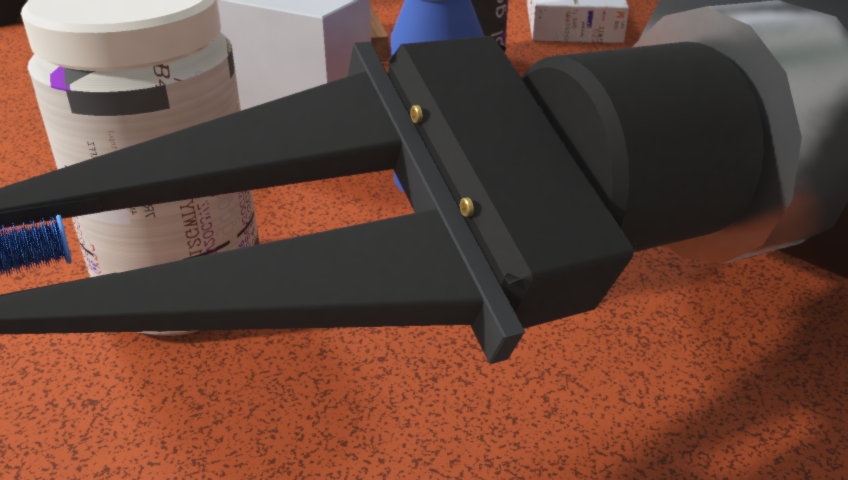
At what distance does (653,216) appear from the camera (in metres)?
0.216

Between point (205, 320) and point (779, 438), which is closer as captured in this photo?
point (205, 320)

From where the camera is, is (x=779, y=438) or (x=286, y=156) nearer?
(x=286, y=156)

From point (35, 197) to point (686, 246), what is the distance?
198mm

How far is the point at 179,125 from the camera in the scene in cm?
25.9

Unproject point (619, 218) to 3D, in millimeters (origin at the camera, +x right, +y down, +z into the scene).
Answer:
(53, -6, 211)

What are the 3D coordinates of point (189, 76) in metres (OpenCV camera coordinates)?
(-0.076, -0.053, 0.255)

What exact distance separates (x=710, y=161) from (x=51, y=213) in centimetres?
17.1

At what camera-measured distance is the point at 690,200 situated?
21.9 centimetres

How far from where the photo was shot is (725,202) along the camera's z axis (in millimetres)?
227

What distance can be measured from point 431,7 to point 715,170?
0.174m

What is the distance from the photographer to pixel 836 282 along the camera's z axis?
33.8 centimetres

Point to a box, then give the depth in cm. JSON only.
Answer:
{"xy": [578, 20], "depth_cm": 57.6}

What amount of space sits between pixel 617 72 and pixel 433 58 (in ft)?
0.172

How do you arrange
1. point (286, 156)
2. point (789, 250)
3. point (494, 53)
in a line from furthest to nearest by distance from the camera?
point (789, 250) > point (494, 53) > point (286, 156)

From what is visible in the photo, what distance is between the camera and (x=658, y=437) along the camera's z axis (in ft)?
0.871

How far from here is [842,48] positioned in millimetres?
230

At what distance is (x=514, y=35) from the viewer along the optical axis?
1.965ft
